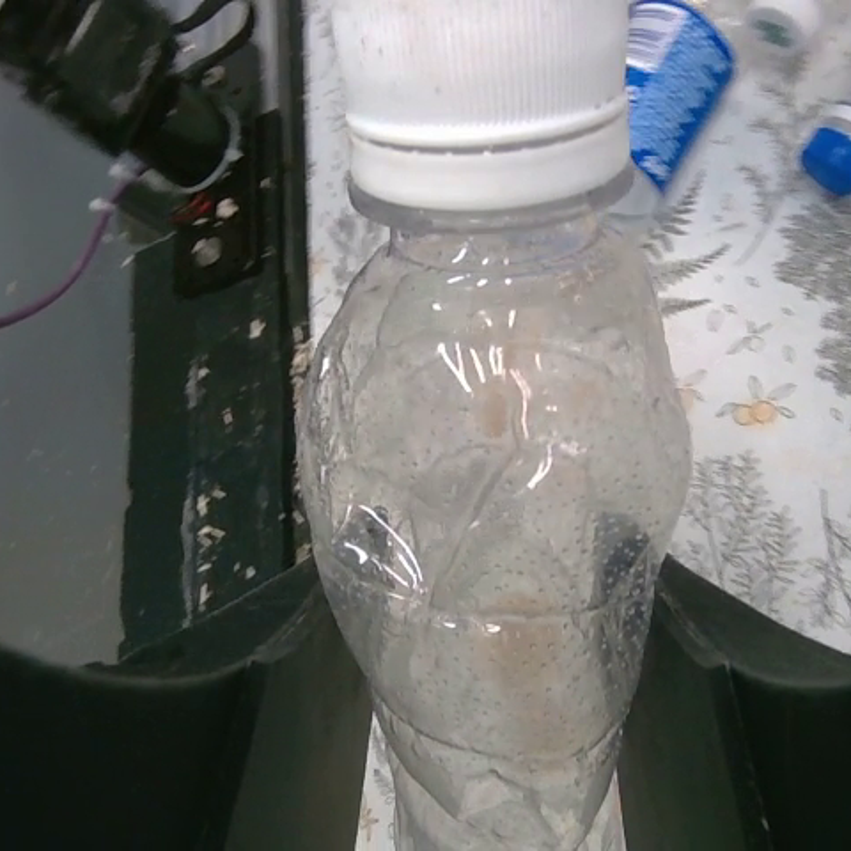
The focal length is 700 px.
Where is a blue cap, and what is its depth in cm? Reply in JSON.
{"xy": [834, 158], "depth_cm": 28.1}
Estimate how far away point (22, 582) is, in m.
0.454
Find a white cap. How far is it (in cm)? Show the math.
Location: (488, 105)
Endpoints: (348, 105), (626, 105)
Size in the image = 626 - 348 = 278 px
Physical size ≈ 2.7 cm
Distance = focal length * physical size / size in the image = 700 * 2.7 / 278 = 6.8 cm
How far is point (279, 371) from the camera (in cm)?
41.9
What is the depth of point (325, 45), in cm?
47.2
